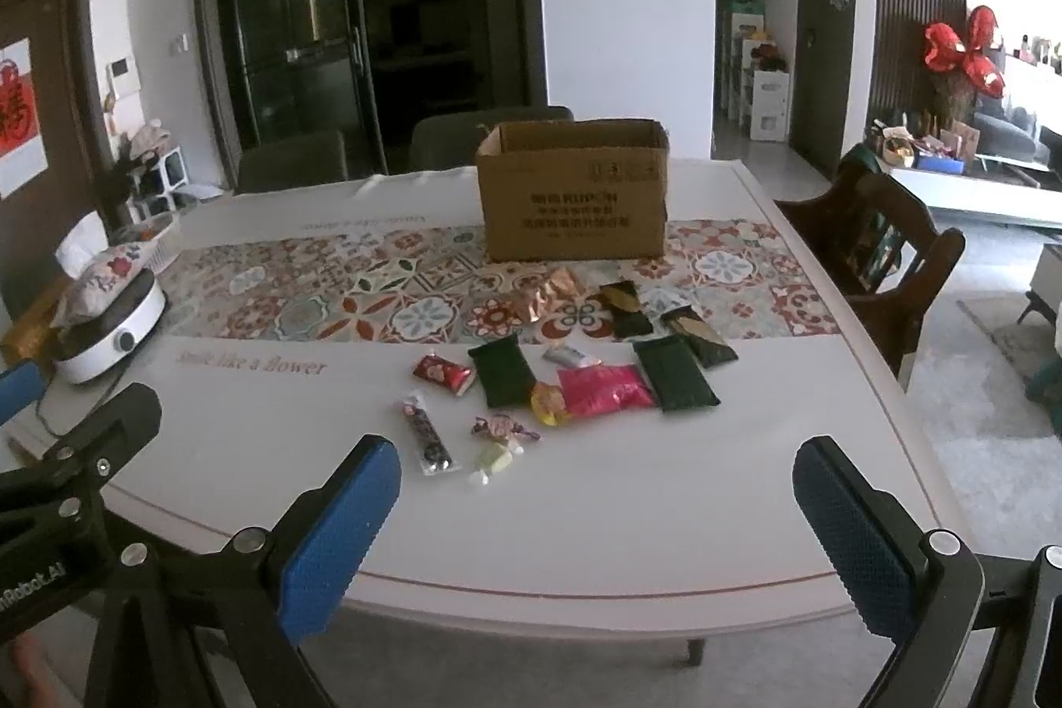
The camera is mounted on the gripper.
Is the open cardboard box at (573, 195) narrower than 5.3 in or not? nope
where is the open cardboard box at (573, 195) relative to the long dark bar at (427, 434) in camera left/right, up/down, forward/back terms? 4.4 in right, 9.2 in up and 7.9 in forward
